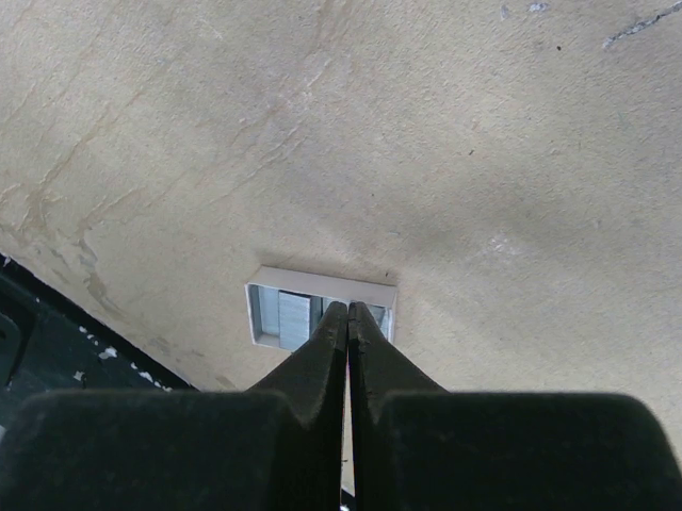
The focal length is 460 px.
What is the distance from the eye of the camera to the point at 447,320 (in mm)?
171

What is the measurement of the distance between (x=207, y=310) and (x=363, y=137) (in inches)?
4.18

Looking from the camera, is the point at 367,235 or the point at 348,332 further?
the point at 367,235

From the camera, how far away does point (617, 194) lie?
13.2 cm

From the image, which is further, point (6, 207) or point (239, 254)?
point (6, 207)

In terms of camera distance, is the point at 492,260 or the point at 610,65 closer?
the point at 610,65

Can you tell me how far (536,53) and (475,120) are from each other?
2.3cm

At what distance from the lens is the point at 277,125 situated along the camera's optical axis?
15.1 centimetres

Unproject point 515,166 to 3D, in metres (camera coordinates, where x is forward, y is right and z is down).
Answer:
(0.136, 0.052, -0.026)

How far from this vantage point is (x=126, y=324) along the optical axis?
0.223m

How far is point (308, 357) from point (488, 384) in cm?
11.1

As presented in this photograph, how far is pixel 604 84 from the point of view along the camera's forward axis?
120 mm

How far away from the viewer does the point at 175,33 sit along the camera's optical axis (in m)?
0.145

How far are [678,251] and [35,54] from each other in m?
0.220

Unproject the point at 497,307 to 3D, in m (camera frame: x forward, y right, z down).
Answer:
(0.162, 0.055, 0.018)

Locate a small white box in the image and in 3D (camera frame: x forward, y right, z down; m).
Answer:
[319,279], at (0.173, -0.008, 0.009)

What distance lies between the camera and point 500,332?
0.167m

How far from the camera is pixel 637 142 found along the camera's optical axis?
12.4cm
